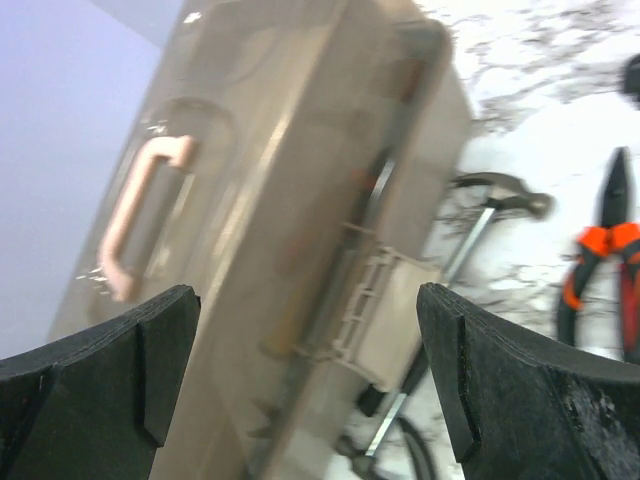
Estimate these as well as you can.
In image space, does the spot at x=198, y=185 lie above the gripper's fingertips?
Yep.

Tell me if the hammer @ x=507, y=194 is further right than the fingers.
yep

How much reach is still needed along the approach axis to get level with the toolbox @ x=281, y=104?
About 5.1 inches along the axis.

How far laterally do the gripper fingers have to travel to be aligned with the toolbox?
0.7 inches left, more or less.

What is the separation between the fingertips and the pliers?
approx 9.3 inches

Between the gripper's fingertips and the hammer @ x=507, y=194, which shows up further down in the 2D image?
The gripper's fingertips are further down in the 2D image.

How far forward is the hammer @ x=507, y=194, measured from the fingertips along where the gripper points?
6.1 inches.

